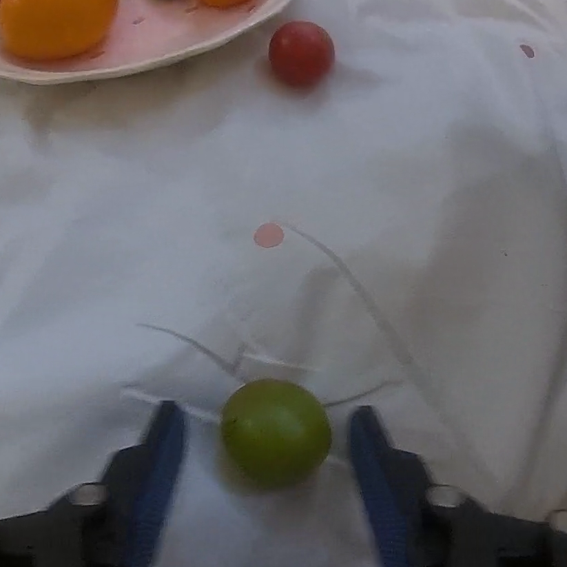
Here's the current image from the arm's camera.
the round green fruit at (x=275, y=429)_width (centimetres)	3.1
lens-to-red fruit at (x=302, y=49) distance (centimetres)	16.3
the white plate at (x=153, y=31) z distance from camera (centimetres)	18.7
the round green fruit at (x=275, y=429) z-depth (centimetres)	10.7
